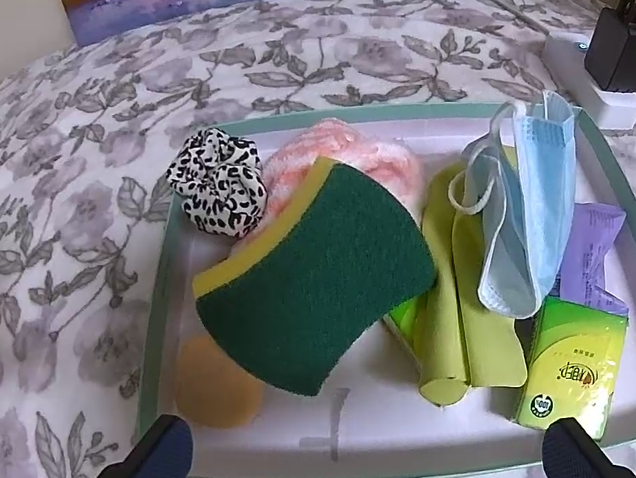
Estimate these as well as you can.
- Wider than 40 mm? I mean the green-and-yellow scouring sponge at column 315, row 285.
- yes
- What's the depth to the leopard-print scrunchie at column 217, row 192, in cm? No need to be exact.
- roughly 22 cm
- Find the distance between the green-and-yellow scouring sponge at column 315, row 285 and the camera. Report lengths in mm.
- roughly 174 mm
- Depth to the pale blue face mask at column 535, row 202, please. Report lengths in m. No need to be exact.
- roughly 0.16 m
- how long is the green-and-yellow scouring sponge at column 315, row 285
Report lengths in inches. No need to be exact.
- roughly 4 in
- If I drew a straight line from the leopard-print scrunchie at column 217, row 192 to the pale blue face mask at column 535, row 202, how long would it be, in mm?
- roughly 165 mm
